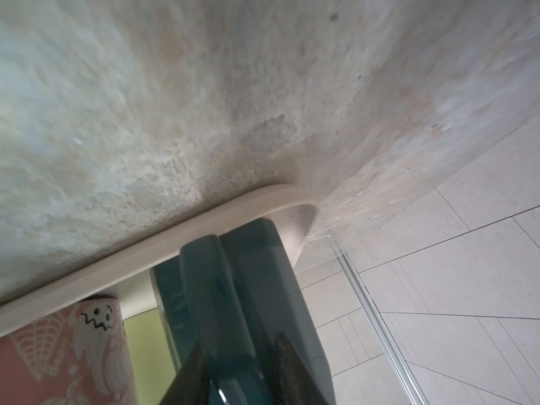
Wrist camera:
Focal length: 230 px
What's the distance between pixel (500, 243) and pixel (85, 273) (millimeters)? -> About 466 mm.
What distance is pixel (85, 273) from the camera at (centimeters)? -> About 8.7 cm.
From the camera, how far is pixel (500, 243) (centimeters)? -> About 34.4 cm.
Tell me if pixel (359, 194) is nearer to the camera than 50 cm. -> Yep.
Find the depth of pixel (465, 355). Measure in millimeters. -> About 477 mm.
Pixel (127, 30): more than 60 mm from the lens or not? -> Nope.
